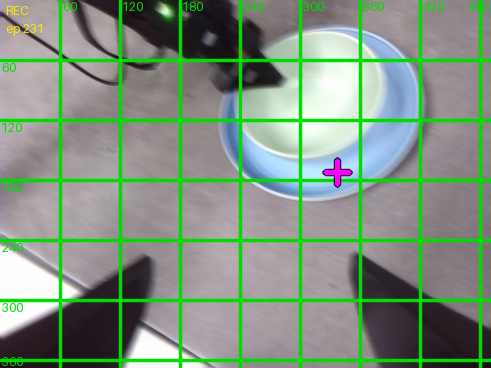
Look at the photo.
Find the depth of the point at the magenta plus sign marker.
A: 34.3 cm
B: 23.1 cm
A
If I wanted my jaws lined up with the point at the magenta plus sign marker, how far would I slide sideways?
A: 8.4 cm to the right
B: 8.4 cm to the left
A
